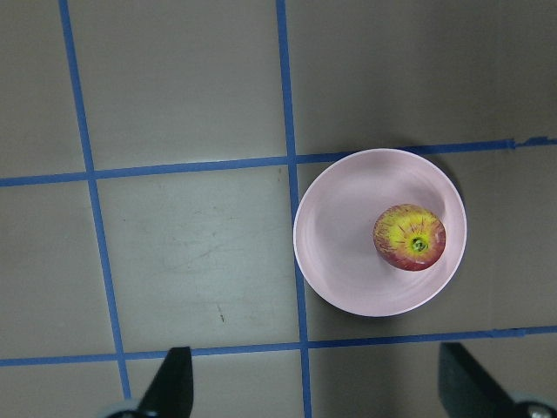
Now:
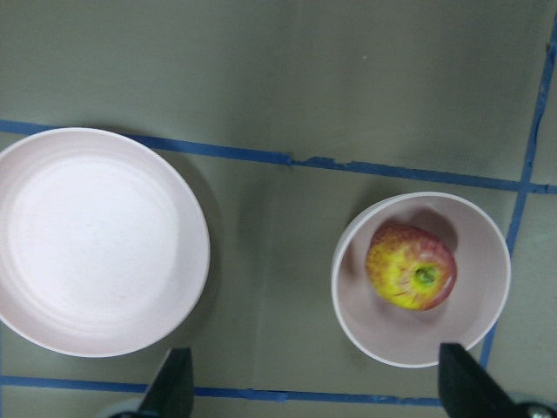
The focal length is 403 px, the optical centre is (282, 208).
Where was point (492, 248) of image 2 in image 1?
out of view
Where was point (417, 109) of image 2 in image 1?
out of view
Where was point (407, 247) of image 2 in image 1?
out of view
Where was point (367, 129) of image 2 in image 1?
out of view
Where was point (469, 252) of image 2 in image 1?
out of view
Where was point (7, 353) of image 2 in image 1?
[314, 324]
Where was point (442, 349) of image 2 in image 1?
on the gripper
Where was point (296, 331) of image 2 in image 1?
[529, 278]
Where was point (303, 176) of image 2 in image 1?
[524, 155]
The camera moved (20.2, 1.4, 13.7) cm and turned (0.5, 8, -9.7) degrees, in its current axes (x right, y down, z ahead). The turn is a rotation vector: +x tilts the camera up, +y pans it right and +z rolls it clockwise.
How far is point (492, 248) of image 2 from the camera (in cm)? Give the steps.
In image 1: out of view, so can't triangulate
Depth by eye ≈ 33.9 cm
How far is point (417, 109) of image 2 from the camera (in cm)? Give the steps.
In image 1: out of view, so can't triangulate
Depth by eye ≈ 36.7 cm
